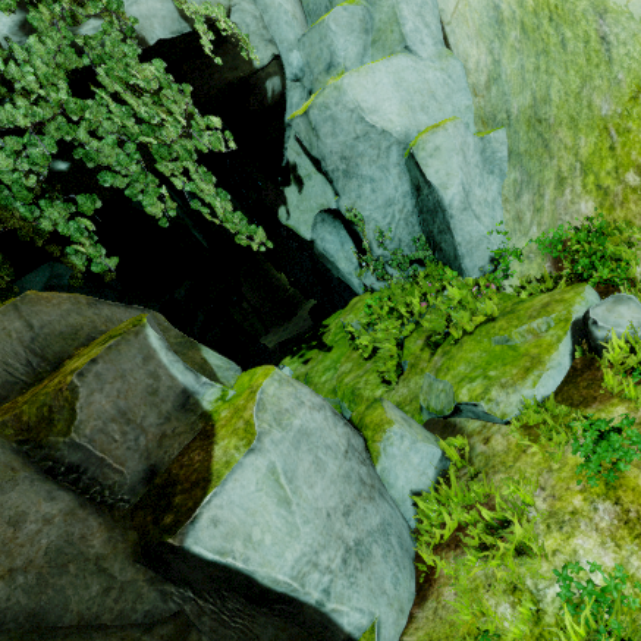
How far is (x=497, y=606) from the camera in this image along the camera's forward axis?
12.5ft

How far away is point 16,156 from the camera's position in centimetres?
545

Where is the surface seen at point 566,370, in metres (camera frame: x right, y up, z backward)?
(3.04, -0.61, -5.59)

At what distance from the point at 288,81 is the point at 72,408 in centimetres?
829

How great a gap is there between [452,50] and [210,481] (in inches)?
353

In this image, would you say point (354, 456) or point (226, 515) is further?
point (354, 456)

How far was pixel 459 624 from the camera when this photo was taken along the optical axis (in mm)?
3842

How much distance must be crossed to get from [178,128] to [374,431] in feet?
14.6

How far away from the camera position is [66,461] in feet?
11.5

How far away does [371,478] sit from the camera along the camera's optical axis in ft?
15.8

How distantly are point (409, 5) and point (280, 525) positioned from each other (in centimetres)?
912

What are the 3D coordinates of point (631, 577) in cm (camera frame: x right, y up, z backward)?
(252, -207, -366)

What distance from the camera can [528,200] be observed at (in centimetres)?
843

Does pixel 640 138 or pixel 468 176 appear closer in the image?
pixel 640 138

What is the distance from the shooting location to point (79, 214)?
642 centimetres

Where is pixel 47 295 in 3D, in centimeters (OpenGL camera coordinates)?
(-274, 26, -495)

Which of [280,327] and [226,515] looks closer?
[226,515]

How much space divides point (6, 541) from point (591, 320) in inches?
221

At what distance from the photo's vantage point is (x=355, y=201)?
31.9ft

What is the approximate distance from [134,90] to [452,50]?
6.10 meters

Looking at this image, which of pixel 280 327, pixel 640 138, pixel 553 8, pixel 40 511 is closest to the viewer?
pixel 40 511

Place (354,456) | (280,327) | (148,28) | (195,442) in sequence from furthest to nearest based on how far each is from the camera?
1. (280,327)
2. (148,28)
3. (354,456)
4. (195,442)

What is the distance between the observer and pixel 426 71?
28.4ft
